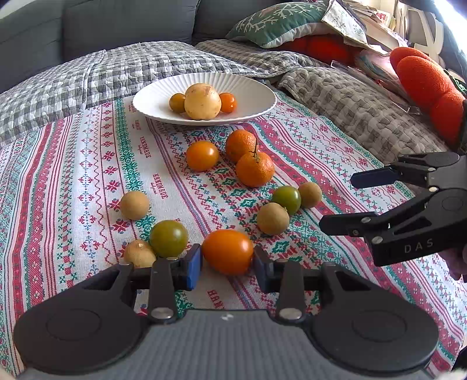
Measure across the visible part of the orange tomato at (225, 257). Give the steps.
Actual size: about 3.1 cm
Endpoints: (222, 274), (231, 229)
Apparent size = sqrt((231 - 222)^2 + (274 - 229)^2) = 46 px
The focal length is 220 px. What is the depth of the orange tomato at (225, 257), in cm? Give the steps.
Distance from the camera = focal length * actual size / apparent size = 220 * 3.1 / 46 = 14.8 cm
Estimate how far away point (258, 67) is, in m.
0.44
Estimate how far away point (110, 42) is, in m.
0.58
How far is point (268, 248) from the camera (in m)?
0.17
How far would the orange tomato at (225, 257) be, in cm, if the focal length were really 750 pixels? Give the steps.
Distance from the camera = focal length * actual size / apparent size = 750 * 3.1 / 46 = 50.5 cm
